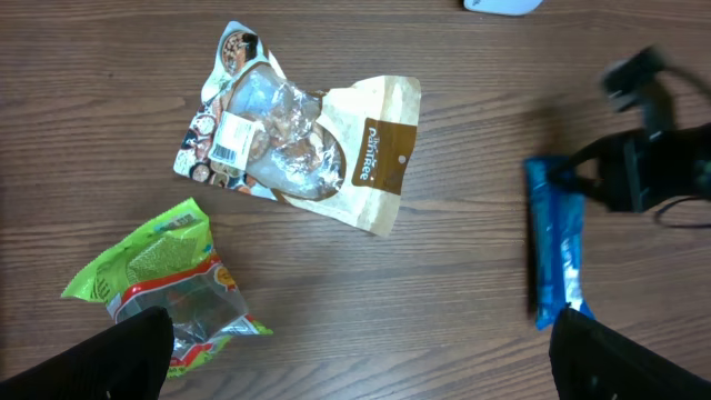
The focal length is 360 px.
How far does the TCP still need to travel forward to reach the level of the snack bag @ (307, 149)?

27.0 cm.

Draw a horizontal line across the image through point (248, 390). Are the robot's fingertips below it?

No.

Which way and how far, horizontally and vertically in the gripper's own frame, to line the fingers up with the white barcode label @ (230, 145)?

Left 12.0 cm / down 3.0 cm.

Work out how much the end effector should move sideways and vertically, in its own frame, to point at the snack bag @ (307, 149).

Left 4.9 cm / down 3.9 cm.

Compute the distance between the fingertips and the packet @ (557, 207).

36.9 cm.

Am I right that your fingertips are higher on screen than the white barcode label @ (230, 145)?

No.

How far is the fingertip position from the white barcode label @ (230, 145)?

28.7 cm.

